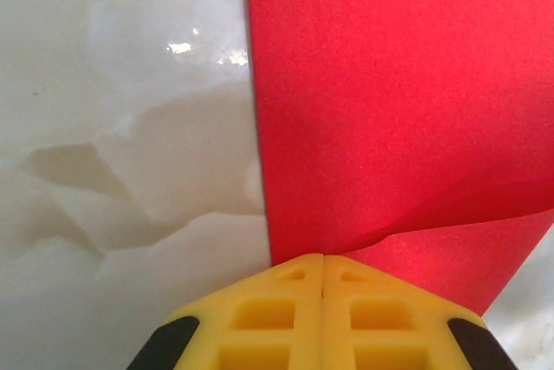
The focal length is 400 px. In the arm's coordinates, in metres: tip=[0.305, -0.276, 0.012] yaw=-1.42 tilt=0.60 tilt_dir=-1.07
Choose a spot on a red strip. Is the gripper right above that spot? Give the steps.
Red strip: at (408, 63)
Spot straight below the gripper: (320, 272)
Offset right in the image ≈ 0.023 m
Offset up in the image ≈ 0.048 m
Image right, in the arm's axes = (cos(yaw), sin(yaw)) = (cos(-1.42), sin(-1.42)) = (0.150, -0.989)
Image up, in the arm's axes = (-sin(yaw), cos(yaw)) = (0.989, 0.150)
Move = offset right × image right + offset up × image up = 0.023 × (0.150, -0.989) + 0.048 × (0.989, 0.150) = (0.051, -0.016) m
Target = tip + move = (0.305, -0.276) + (0.051, -0.016) = (0.356, -0.292) m
Length of the move = √(0.051² + (-0.016)²) = 0.053 m
Lined up (within 0.02 m)? 0.053 ≥ 0.02, so no
